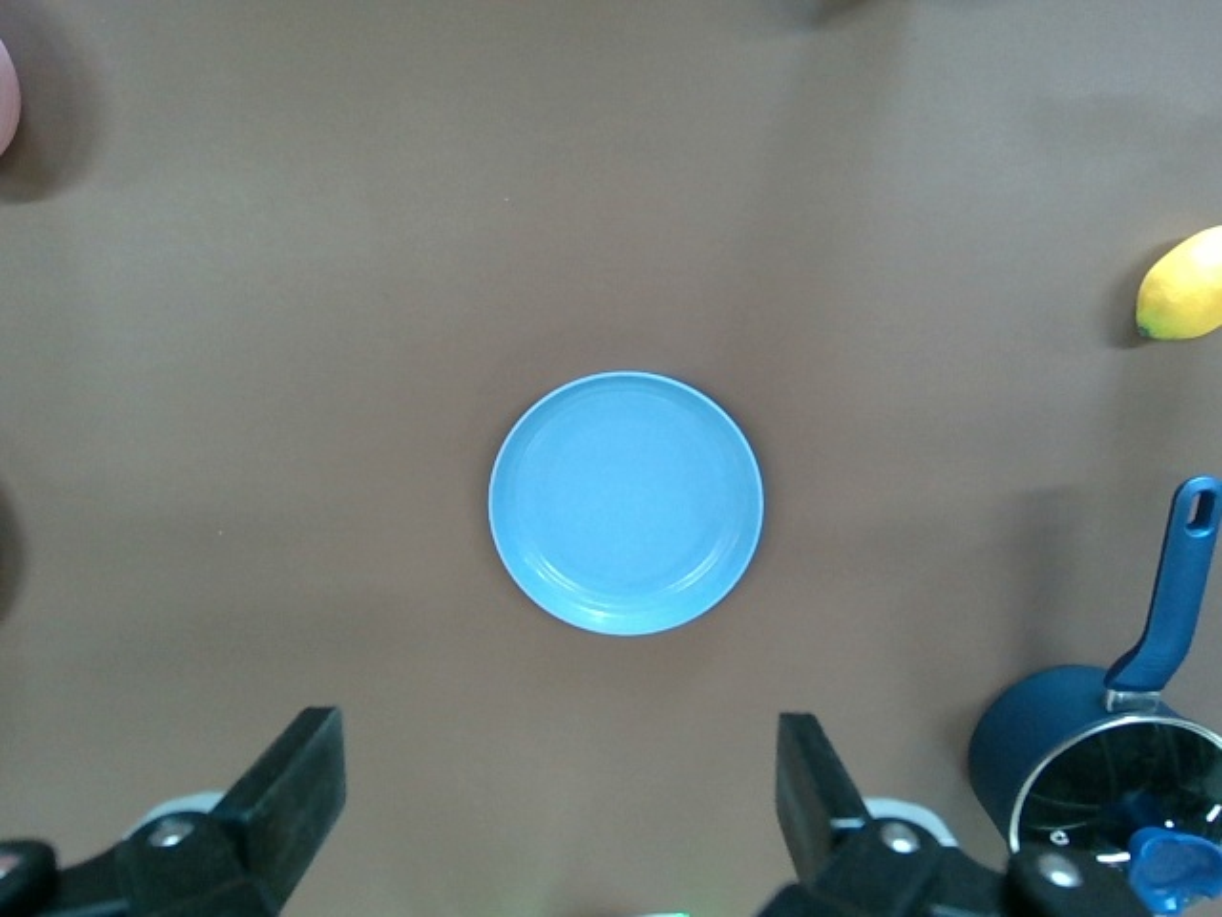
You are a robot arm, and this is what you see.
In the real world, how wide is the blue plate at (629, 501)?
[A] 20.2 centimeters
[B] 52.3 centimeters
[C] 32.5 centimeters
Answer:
A
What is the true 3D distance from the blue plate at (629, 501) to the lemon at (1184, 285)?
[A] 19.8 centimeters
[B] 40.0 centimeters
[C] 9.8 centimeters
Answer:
B
